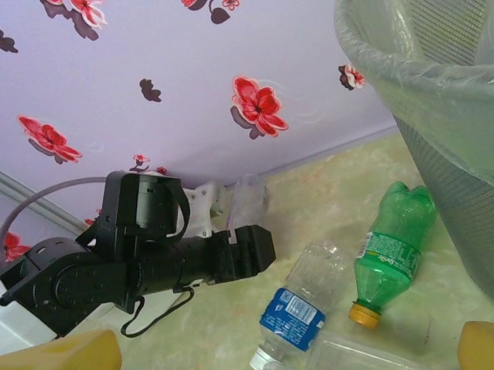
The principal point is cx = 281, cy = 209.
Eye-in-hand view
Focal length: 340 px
Q1. Relative to the point where the closed fingertips meet, find the position of the bottle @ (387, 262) along the camera axes x right, y down, z forward. Give the answer in meters.
A1. [0.104, 0.016, 0.249]

Q2. the fingertips are the origin. camera axes are x right, y down, z forward. where is the blue label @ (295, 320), in meters?
A2. [0.013, 0.079, 0.262]

